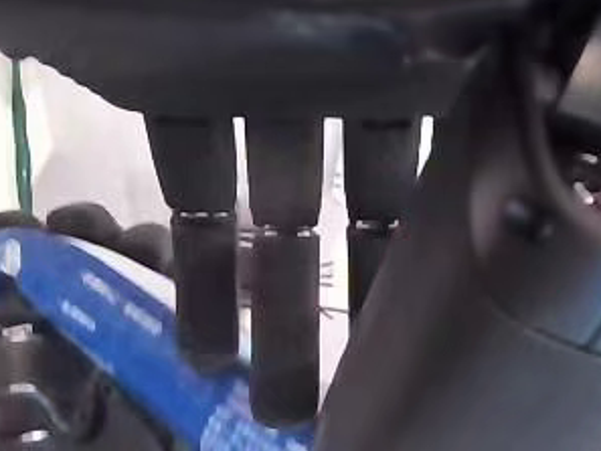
1. What's the z-distance of the spot at <565, 443> from the camera? [cm]
7.0cm
2. need distance the spot at <565, 443> to the spot at <419, 217>
[cm]
3.4cm
3. Depth to the spot at <239, 130>, please. [cm]
13.2cm
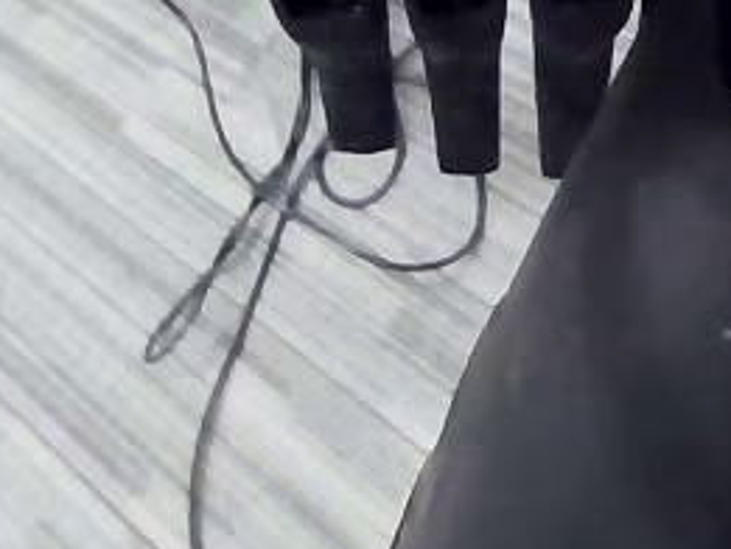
4. What's the z-distance of the spot at <281, 455> from the camera? [cm]
69.9cm
5. need distance the spot at <236, 463> to the spot at <642, 312>
[cm]
67.0cm
6. Depth to the spot at <642, 312>, please. [cm]
7.2cm
